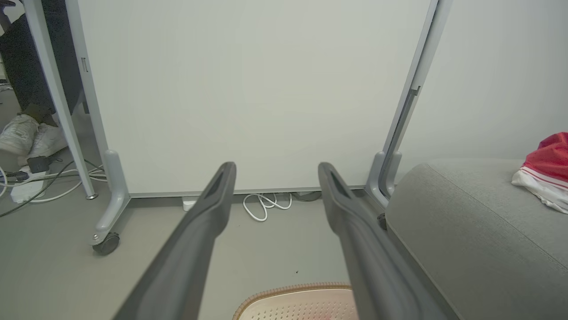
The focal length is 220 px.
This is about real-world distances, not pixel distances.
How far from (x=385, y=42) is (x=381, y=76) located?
104 mm

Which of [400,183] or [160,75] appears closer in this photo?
[160,75]

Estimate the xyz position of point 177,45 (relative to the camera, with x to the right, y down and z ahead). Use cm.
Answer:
(-28.2, -28.8, 56.6)

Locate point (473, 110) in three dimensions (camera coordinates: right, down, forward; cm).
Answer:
(76.4, -17.2, 84.7)

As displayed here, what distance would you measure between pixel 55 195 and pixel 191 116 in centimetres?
66.6

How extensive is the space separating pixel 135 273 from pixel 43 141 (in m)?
0.94

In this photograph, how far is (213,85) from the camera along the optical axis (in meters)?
0.63

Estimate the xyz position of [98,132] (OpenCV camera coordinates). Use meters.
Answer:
(-0.546, -0.063, 0.623)

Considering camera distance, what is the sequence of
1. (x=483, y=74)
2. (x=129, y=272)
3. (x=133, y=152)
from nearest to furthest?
(x=129, y=272), (x=133, y=152), (x=483, y=74)

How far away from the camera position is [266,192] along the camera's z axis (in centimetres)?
84.6

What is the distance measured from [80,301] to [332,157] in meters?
0.83

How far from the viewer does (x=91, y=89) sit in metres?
0.57

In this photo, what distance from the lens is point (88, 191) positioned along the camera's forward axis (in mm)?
793

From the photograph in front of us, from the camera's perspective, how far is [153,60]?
571 mm

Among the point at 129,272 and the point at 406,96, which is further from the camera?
the point at 406,96

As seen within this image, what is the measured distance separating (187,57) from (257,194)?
0.56 m

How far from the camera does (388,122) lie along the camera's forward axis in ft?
2.65

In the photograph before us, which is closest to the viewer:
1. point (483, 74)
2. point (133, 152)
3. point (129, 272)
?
point (129, 272)

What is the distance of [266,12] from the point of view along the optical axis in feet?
1.88

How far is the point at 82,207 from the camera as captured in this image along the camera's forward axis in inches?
29.70

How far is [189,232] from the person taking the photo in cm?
6.9

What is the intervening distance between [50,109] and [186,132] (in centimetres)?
97.0

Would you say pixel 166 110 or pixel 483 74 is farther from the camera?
pixel 483 74
